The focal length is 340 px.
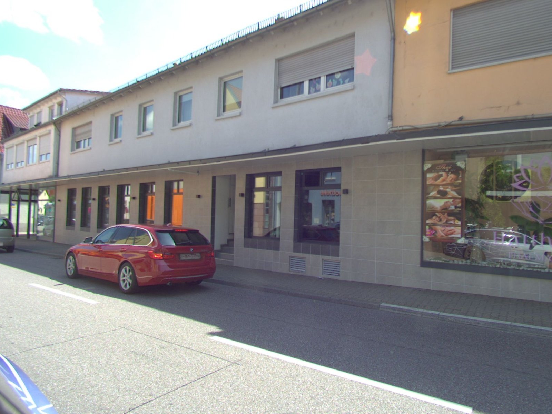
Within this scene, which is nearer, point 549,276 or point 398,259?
point 549,276

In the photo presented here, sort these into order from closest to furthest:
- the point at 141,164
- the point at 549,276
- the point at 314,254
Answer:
the point at 549,276
the point at 314,254
the point at 141,164

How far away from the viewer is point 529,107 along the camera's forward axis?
6163mm

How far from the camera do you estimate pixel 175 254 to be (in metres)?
6.54

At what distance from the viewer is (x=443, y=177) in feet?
22.6

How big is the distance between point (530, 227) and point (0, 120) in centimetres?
4067

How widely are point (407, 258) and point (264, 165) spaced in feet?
15.6

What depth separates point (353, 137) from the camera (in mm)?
6756

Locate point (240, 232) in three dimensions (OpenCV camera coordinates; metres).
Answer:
(-1.08, 0.76, 10.52)

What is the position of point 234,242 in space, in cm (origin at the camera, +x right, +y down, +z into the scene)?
(-144, 119, 1196)

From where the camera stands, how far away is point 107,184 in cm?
1624

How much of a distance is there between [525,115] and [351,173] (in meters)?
3.55

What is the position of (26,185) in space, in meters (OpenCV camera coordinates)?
(-13.92, -1.18, 19.85)

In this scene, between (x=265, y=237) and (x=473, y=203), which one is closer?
(x=473, y=203)

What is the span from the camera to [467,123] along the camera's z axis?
6737mm

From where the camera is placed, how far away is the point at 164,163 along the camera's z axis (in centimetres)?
1092

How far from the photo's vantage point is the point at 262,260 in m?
9.86

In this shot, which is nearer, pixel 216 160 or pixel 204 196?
pixel 216 160

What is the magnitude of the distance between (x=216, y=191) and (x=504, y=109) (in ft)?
27.3

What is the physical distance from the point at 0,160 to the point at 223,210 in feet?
94.6

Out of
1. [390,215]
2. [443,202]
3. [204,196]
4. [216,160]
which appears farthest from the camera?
[204,196]

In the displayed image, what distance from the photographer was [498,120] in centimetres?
644

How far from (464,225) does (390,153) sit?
2.15m
